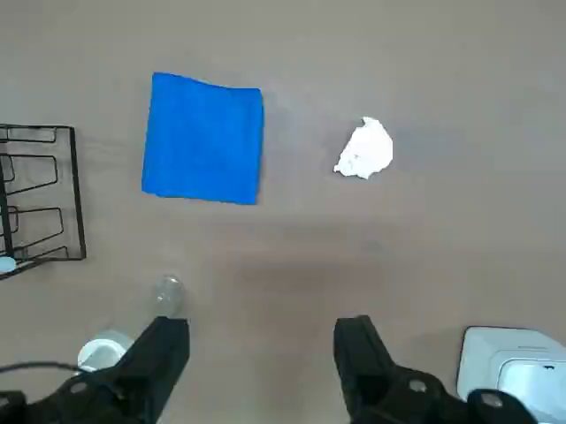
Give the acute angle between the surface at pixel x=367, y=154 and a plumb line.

79 deg.

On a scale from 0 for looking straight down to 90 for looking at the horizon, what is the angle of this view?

8 deg.

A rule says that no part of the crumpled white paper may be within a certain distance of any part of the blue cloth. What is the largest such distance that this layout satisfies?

11.9 centimeters.

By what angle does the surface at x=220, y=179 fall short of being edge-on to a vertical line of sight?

87 deg.

